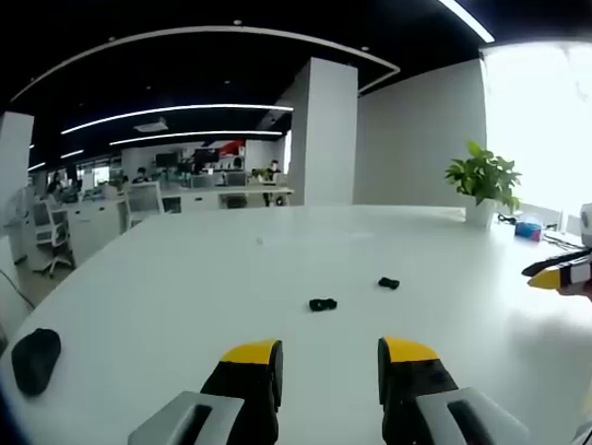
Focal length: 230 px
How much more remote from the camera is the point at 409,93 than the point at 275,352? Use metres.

2.3 metres

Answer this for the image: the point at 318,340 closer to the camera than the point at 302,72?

Yes

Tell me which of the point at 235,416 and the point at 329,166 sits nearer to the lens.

The point at 235,416

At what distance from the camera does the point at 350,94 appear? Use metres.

2.6 metres

